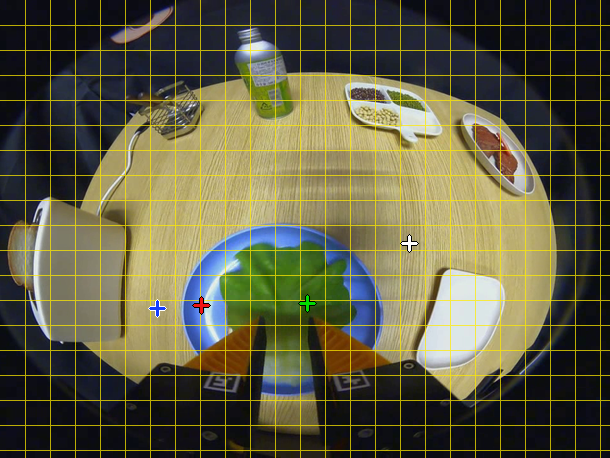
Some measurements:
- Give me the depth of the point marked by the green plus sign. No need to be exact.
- 190 millimeters
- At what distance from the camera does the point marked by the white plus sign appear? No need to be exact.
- 221 millimeters
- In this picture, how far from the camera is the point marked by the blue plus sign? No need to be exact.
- 217 millimeters
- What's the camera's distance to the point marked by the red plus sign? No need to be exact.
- 202 millimeters
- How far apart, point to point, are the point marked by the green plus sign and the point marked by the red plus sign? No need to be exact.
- 122 millimeters
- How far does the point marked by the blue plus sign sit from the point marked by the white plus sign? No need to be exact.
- 342 millimeters
